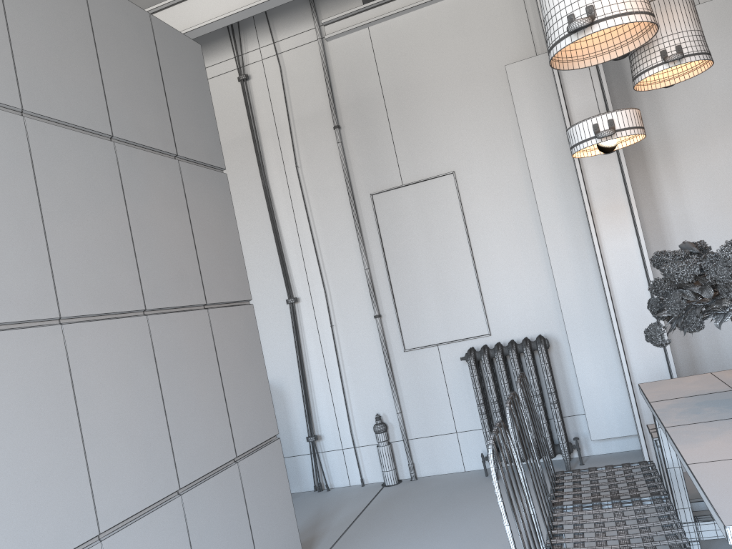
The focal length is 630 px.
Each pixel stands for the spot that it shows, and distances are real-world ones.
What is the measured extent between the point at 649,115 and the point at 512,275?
1.49 metres

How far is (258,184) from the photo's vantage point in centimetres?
560

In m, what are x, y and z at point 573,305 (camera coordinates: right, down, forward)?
(1.52, 0.23, 4.63)

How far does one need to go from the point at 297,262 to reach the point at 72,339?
123 inches

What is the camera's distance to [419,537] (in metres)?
3.85

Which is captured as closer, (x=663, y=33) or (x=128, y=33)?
(x=663, y=33)

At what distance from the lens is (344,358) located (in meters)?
5.36

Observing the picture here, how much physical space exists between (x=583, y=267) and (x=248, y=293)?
2.43 meters

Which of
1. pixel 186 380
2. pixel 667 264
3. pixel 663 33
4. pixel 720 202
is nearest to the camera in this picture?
pixel 667 264

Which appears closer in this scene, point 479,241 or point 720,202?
point 720,202

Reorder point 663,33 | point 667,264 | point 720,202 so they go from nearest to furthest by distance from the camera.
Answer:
1. point 667,264
2. point 663,33
3. point 720,202

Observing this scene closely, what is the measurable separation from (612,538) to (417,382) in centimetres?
303

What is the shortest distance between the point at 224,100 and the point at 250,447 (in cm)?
341

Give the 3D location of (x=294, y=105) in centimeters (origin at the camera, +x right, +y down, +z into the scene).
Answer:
(-62, -146, 549)

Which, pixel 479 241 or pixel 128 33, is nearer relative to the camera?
pixel 128 33

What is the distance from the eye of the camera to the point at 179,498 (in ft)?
9.24

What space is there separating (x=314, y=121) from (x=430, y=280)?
5.56 ft

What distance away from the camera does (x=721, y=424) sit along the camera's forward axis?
6.87 feet

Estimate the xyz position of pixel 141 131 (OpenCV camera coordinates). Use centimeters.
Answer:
(-112, -71, 315)

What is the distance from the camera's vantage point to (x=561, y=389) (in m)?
4.82

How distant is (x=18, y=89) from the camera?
2452 mm

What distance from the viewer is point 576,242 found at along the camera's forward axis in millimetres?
4625

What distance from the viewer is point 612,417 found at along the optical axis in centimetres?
456
